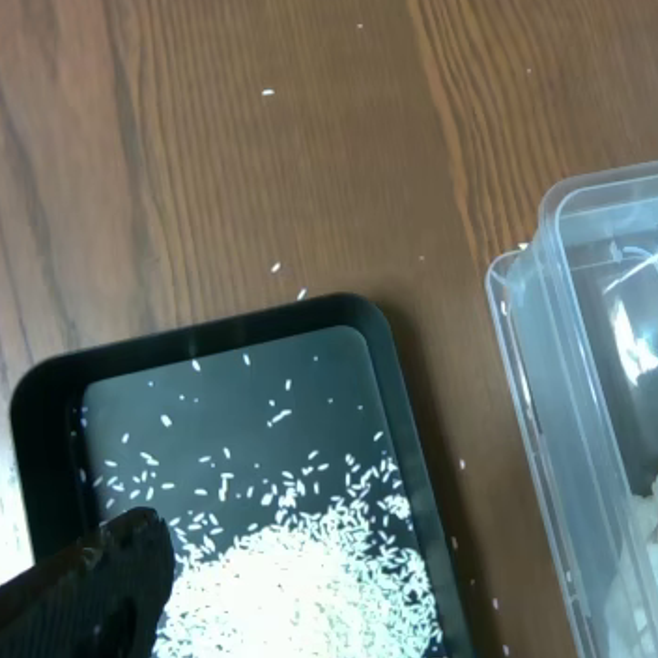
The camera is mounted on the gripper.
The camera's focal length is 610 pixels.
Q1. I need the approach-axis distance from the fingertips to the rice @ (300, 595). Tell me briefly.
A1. It's 6.1 in.

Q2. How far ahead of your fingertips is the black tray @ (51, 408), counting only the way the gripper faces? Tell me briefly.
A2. Approximately 7.3 in.

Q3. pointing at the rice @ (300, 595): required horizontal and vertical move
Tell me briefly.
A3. Translate 2.4 in left and 7.9 in down.

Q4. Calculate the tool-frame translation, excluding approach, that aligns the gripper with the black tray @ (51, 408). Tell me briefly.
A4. Move the gripper 7.4 in left and 4.0 in down.

